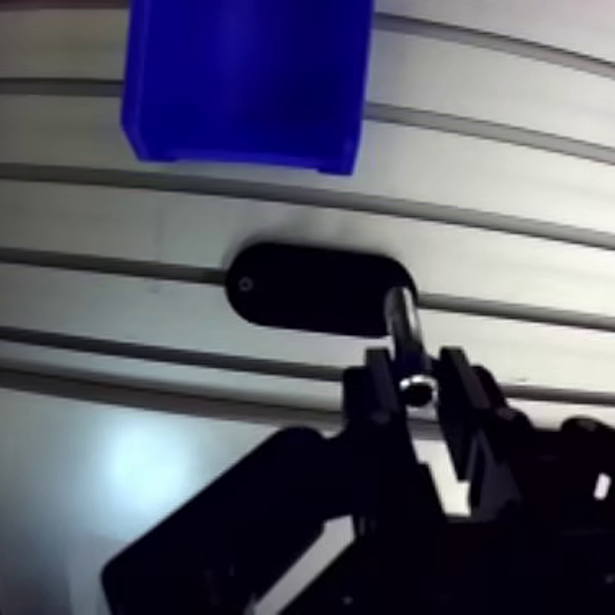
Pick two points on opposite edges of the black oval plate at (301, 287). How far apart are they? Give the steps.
True size ≈ 4.4 cm
Edge pixels: (315, 330), (324, 248)
Size in pixels = √((324 - 315)² + (330 - 248)²) = 82 px
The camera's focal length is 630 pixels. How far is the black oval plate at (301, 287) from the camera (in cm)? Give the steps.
Distance = focal length × true size / size in pixels = 630 × 4.4 / 82 = 33.8 cm
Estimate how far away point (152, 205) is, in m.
0.33
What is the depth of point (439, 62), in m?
0.31
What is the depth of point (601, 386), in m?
0.36
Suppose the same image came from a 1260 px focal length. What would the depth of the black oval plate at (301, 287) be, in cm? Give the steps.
Distance = focal length × true size / size in pixels = 1260 × 4.4 / 82 = 67.6 cm
